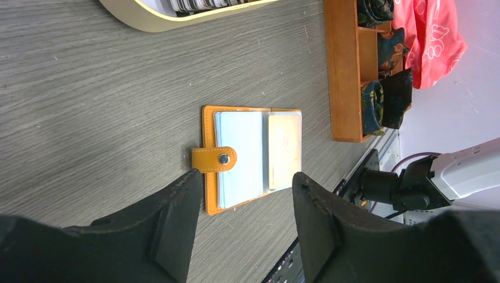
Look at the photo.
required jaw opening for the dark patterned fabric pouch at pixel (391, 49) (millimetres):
55
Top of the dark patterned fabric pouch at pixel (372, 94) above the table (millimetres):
70
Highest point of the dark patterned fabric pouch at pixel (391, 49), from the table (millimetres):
78
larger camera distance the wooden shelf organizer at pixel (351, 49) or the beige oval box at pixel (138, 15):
wooden shelf organizer
